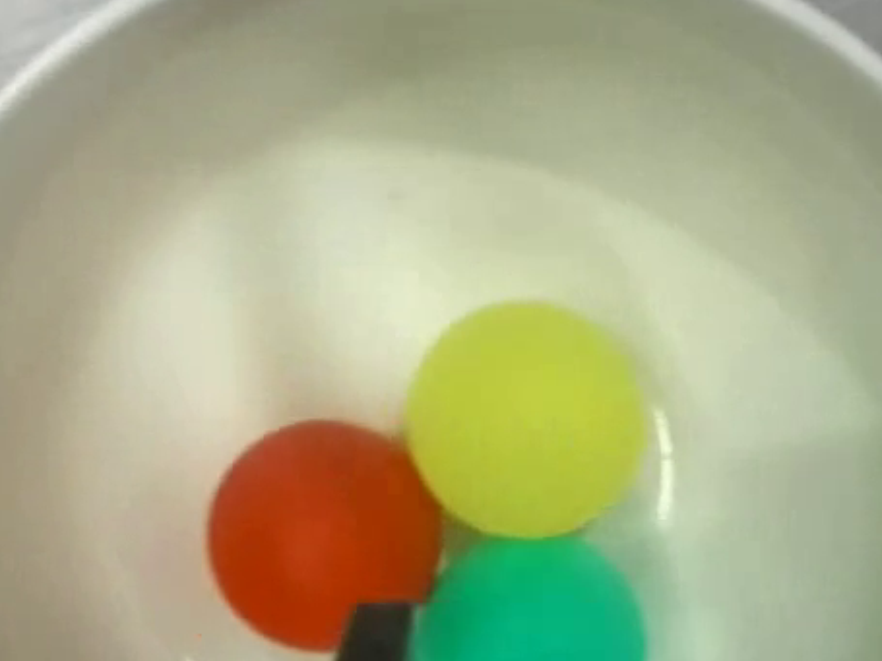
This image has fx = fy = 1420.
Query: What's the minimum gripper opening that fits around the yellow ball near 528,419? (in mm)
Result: 40 mm
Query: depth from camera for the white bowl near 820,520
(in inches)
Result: 9.9 in
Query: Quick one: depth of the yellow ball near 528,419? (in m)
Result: 0.227 m
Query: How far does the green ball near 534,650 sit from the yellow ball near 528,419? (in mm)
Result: 40 mm
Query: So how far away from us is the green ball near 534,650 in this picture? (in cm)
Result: 23.7 cm
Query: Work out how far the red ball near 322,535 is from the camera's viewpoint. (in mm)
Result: 228 mm
